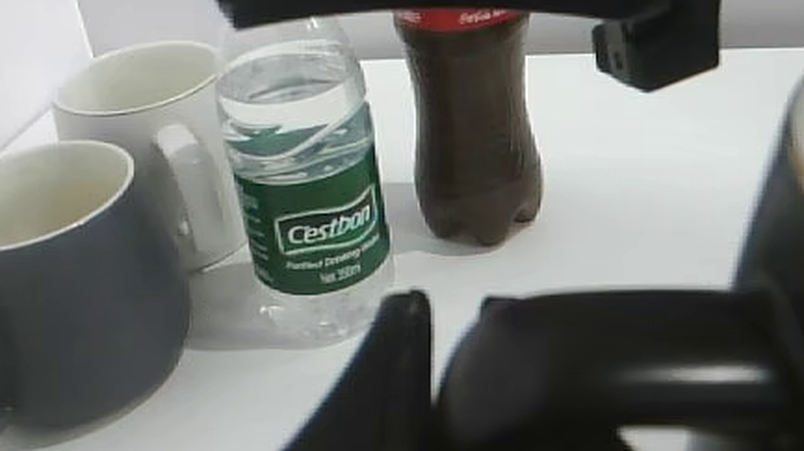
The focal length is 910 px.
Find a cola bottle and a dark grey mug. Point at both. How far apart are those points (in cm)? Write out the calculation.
Cola bottle: at (466, 121), depth: about 40.9 cm
Dark grey mug: at (32, 296), depth: about 32.7 cm
Offset across the image: about 16.9 cm
Depth offset = 40.9 - 32.7 = 8.2 cm
Distance = sqrt(offset across the image^2 + depth offset^2) = sqrt(16.9^2 + 8.2^2) = 18.8 cm
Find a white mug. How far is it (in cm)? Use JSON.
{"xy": [145, 128], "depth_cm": 40.9}
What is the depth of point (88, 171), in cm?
38.5
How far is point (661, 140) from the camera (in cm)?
50.8
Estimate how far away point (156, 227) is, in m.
0.367
